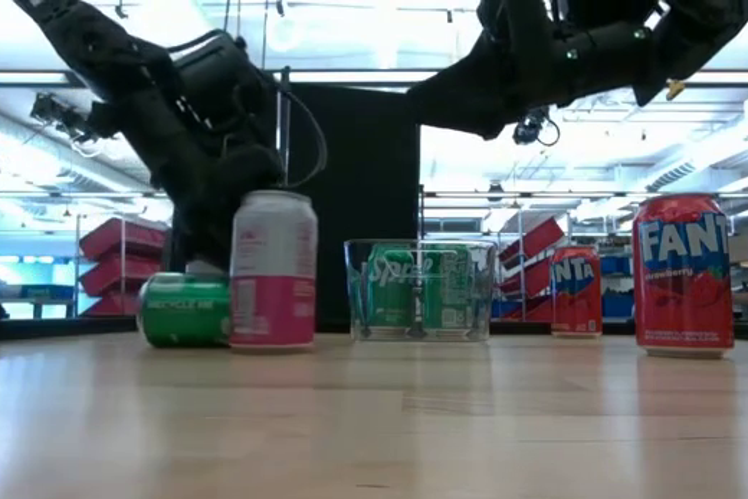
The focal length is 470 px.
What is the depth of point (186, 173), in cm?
41.3
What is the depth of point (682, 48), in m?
0.385
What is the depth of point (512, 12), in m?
0.315
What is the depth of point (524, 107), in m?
0.396
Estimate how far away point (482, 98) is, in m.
0.367
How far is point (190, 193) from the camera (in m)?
0.410
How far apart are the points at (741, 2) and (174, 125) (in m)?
0.481
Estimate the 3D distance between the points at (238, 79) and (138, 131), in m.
0.098
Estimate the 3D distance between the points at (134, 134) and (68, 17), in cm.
10.8
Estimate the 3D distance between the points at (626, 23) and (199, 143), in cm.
38.0
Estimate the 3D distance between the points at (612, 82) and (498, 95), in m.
0.117
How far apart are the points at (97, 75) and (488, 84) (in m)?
0.334
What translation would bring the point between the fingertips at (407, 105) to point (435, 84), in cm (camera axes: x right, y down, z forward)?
2.2, -0.7, -3.2
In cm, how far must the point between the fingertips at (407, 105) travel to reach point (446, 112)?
4.4
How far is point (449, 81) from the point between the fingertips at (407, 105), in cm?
4.9
